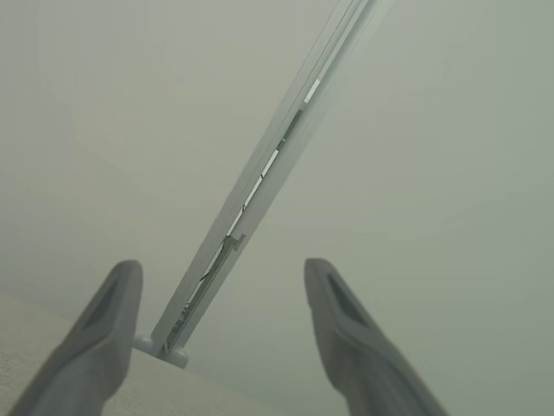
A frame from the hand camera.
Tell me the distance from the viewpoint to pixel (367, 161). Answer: 722 millimeters
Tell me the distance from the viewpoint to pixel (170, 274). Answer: 694 millimeters
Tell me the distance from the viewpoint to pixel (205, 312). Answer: 726 millimeters
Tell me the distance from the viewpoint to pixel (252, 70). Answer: 650 millimeters
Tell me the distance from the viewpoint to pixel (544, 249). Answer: 820 millimeters
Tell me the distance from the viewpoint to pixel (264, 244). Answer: 719 millimeters
